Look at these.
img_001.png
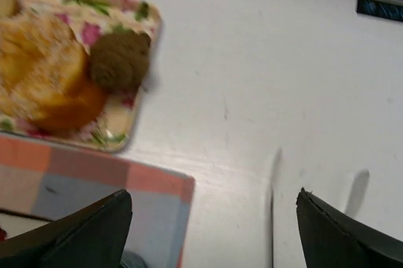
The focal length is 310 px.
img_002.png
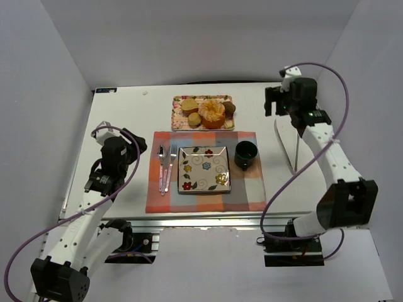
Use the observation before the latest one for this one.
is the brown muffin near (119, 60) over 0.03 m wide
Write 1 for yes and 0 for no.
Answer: 1
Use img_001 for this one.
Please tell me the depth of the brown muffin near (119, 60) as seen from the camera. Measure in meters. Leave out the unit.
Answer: 0.343
